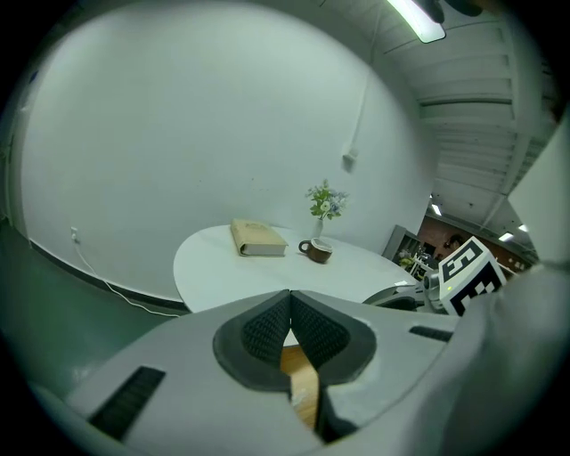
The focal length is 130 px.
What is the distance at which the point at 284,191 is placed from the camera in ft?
2.355

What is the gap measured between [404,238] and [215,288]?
5.994 ft

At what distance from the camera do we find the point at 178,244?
0.601m

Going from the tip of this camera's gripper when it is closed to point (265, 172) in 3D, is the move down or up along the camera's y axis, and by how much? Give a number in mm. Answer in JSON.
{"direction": "up", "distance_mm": 328}

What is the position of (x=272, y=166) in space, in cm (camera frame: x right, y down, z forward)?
(-7.0, -30.4, 64.9)

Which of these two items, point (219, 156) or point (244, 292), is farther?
point (219, 156)

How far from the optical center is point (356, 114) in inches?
26.59

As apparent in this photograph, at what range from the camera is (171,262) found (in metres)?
0.611

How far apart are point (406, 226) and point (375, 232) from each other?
2.399ft

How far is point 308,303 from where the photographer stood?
8.5 centimetres

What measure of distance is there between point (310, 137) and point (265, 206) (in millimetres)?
453

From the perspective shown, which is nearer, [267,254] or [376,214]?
[267,254]

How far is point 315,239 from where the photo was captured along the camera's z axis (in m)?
0.534

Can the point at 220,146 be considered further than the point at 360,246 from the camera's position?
No

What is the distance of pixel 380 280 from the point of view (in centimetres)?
49.0

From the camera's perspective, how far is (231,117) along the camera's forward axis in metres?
0.494

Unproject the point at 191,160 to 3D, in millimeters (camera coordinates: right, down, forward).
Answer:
(-440, -303, 505)

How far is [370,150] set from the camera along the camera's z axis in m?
0.810

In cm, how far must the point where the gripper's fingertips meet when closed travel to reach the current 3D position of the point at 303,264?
34.8

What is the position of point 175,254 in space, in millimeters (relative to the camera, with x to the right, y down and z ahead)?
(-615, 153, 607)

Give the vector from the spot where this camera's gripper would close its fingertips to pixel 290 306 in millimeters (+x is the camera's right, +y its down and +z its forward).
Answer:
(-5, 13, -9)

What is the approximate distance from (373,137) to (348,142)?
10.74 inches

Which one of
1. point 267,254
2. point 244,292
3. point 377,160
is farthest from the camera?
point 377,160

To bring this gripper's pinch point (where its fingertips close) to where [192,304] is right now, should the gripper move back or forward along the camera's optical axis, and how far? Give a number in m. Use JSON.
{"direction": "forward", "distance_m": 0.074}

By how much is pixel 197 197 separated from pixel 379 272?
3.176ft

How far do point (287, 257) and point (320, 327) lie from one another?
1.293 ft

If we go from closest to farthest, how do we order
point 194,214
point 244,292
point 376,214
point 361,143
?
point 244,292, point 194,214, point 361,143, point 376,214
